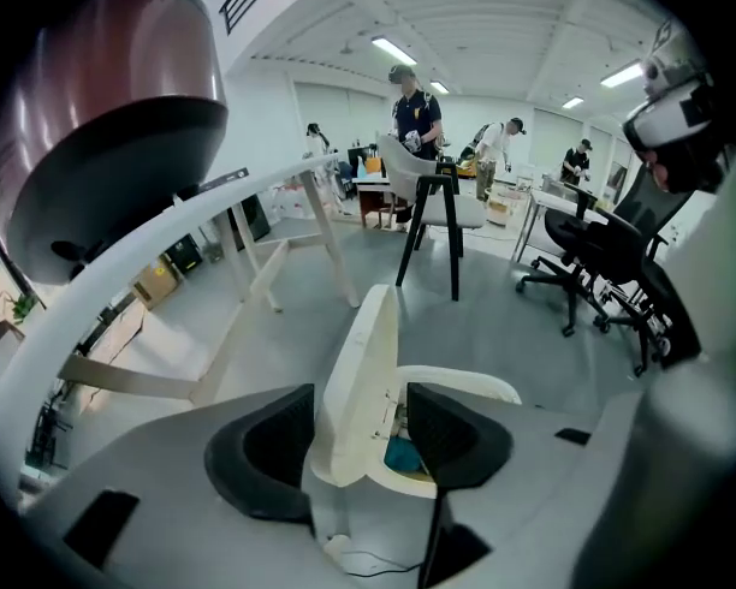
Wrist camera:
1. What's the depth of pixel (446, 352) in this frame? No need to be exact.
about 75 centimetres
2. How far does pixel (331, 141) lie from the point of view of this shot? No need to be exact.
about 301 centimetres
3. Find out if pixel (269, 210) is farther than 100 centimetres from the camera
yes
